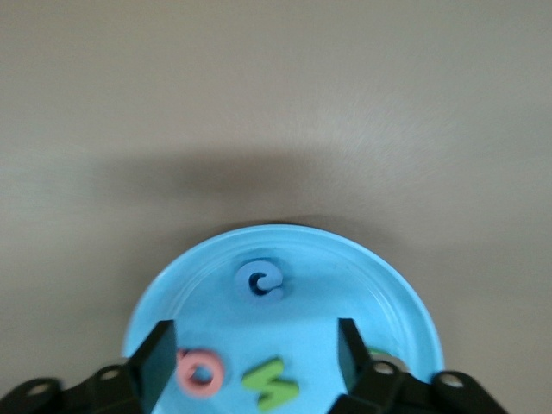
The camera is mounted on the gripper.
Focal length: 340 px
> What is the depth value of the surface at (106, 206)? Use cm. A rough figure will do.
~23 centimeters
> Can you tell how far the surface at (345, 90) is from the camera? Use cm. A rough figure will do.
~21 centimeters
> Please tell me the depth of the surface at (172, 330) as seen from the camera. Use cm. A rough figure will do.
~15 centimeters
